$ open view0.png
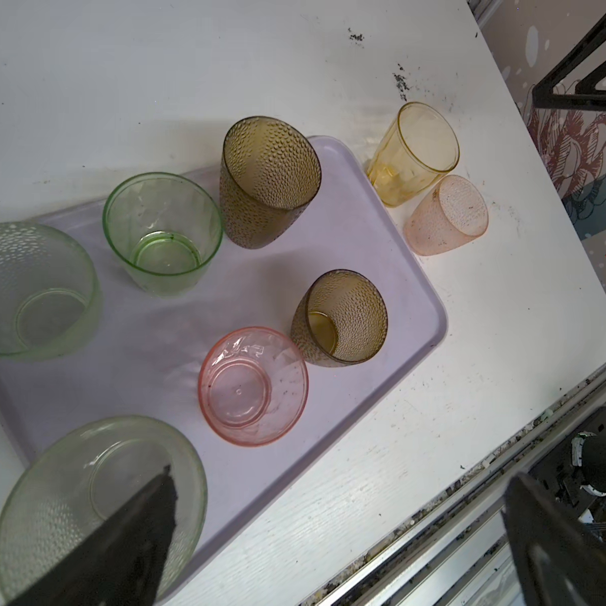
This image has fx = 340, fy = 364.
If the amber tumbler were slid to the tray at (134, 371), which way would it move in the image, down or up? down
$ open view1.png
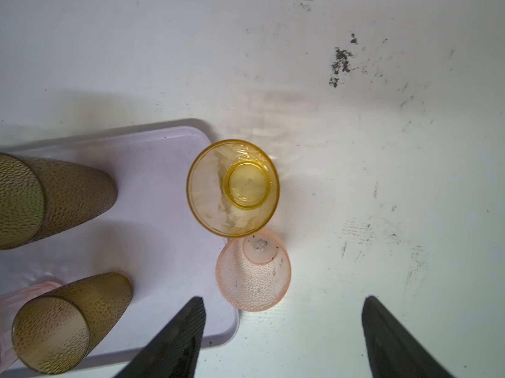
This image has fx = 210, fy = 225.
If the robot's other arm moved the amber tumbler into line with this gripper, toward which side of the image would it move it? right
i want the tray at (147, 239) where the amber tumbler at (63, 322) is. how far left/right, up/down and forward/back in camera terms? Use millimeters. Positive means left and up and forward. 32, -56, -75
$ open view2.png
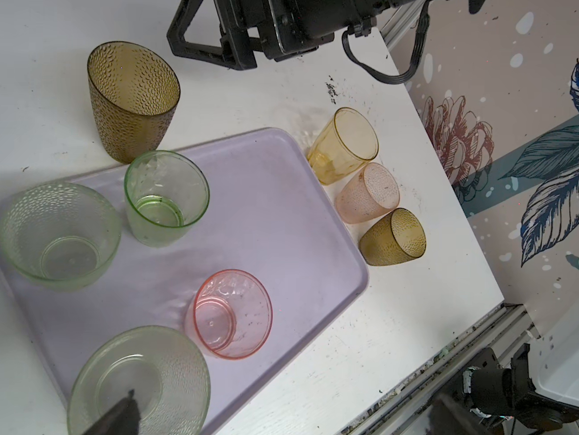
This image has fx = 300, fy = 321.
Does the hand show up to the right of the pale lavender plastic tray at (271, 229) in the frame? yes
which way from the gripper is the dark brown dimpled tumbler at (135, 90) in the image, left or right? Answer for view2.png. left
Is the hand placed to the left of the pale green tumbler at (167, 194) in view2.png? no
